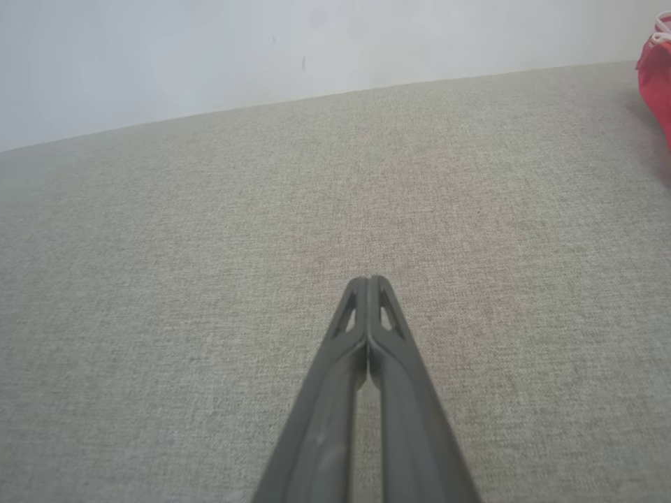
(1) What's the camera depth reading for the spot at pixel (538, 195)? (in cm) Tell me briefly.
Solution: About 17cm.
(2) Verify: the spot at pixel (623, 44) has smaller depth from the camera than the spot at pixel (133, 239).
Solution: No
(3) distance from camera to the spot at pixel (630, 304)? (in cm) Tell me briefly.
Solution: 12cm or so.
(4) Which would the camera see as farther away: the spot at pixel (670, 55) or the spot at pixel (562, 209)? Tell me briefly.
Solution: Farther: the spot at pixel (670, 55)
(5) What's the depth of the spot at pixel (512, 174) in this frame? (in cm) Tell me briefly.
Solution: Approximately 19cm.
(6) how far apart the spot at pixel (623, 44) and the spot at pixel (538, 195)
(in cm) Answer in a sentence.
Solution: I get 48cm.
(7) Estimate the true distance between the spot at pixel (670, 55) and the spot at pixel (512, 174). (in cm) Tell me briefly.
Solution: 13cm
